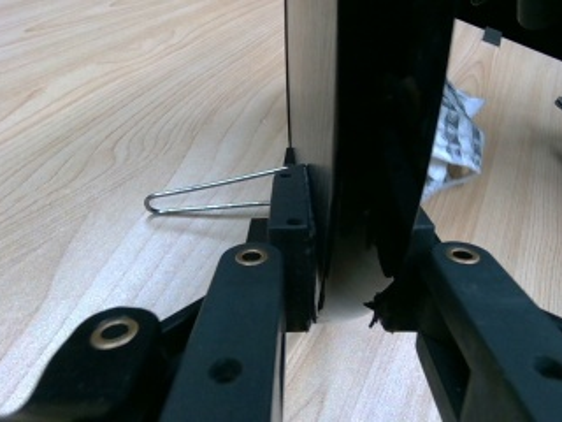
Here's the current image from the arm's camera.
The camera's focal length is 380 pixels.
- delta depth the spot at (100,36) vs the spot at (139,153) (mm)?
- 76mm
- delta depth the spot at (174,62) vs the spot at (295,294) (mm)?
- 201mm
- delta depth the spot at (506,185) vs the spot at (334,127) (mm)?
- 191mm
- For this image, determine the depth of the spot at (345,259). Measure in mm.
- 80mm
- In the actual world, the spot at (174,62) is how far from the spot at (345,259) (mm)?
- 256mm
